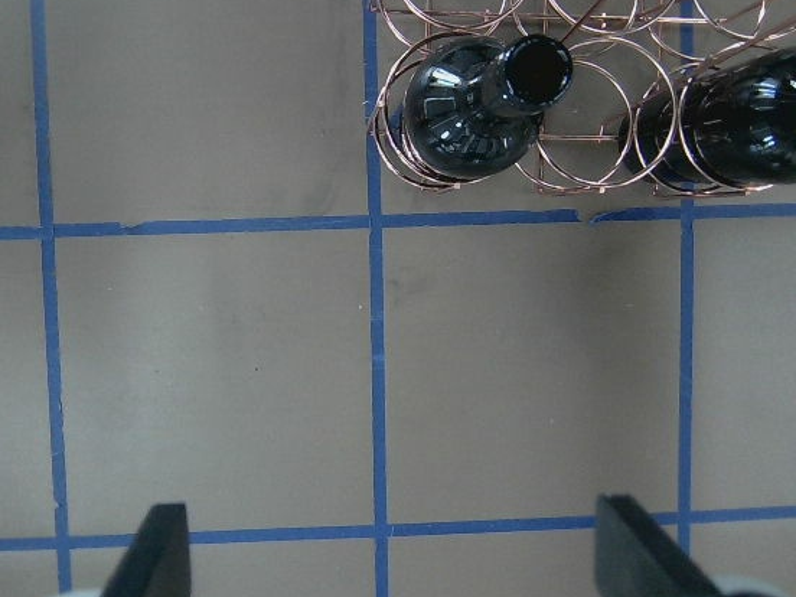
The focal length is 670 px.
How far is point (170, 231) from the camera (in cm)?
49.8
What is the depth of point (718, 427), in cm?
51.9
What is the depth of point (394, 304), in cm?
50.7
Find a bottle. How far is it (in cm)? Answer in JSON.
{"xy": [480, 94], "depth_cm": 28.7}
